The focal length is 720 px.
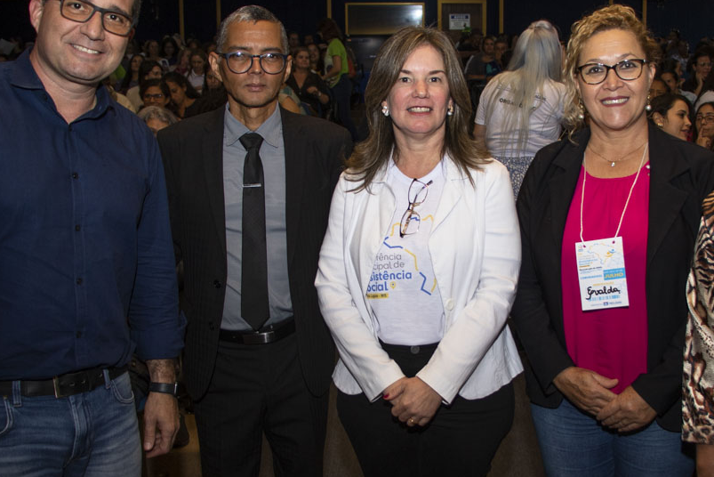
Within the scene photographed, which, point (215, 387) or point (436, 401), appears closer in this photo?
point (436, 401)

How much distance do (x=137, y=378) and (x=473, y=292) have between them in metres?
0.95

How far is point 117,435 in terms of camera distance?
1803 mm

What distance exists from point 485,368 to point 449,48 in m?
0.88

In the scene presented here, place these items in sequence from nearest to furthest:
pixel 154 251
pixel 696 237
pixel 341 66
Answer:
pixel 696 237
pixel 154 251
pixel 341 66

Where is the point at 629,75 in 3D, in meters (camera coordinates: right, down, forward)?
(0.69, -0.41, 1.77)

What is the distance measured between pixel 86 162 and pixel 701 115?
357cm

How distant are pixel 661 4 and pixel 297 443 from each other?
16.6 m

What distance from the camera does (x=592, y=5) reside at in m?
16.0

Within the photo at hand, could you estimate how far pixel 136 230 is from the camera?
74.2 inches

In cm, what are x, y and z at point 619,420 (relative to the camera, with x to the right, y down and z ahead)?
(64, 44, 169)

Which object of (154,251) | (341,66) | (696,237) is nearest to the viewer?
(696,237)

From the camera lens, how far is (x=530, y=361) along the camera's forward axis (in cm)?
184

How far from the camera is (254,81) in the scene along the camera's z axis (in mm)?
2194

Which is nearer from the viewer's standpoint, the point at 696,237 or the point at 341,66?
the point at 696,237

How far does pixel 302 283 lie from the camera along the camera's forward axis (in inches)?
83.6

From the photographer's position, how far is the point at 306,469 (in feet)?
7.23

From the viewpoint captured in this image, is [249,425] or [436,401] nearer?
[436,401]

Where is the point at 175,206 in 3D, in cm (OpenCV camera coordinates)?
(-54, -9, 220)

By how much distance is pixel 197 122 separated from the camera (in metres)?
2.26

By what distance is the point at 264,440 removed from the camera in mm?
4038

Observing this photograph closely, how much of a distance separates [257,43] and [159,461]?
2.13 metres

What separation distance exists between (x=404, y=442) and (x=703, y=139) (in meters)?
3.03
